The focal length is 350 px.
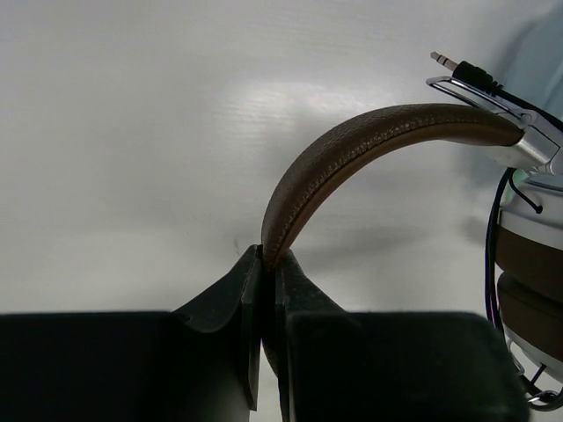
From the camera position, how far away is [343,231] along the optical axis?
0.913ft

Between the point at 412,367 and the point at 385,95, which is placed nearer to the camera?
the point at 412,367

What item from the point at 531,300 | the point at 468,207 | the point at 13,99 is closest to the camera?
the point at 531,300

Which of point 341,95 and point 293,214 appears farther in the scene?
point 341,95

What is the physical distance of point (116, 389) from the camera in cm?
2.9

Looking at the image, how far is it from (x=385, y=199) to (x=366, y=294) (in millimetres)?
80

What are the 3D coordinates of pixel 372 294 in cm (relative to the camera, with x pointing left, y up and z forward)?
(-7.3, -6.5, 28.5)

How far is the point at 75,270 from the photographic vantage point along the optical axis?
0.784 feet

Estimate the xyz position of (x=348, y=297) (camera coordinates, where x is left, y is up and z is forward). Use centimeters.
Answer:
(-5.3, -6.7, 28.1)

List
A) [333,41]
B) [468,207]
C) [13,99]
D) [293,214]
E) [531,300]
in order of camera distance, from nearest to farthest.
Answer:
[293,214]
[531,300]
[13,99]
[333,41]
[468,207]

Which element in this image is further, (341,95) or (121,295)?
(341,95)

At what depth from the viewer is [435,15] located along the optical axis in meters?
0.289

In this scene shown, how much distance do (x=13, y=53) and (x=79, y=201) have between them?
0.106 meters

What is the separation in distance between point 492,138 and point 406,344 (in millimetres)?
123

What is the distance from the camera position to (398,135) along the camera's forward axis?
11.8cm

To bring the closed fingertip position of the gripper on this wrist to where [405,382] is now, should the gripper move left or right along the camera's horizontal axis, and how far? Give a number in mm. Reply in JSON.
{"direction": "right", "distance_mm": 16}

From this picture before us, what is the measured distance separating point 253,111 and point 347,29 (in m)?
0.103

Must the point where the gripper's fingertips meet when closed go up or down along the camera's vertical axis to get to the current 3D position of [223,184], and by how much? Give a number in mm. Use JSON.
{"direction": "up", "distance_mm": 40}

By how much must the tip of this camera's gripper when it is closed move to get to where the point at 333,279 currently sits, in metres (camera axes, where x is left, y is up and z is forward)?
(-0.046, -0.035, 0.128)

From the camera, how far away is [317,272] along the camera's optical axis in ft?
0.902

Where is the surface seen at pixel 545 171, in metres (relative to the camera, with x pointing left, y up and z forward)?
(-0.105, 0.018, 0.137)

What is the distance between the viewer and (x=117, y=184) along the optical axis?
0.243m

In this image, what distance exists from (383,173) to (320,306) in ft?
0.726

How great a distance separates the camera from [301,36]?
266 millimetres

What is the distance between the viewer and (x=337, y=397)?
2.8 cm

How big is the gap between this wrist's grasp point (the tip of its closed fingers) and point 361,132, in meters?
0.064

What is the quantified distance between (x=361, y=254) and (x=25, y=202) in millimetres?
249
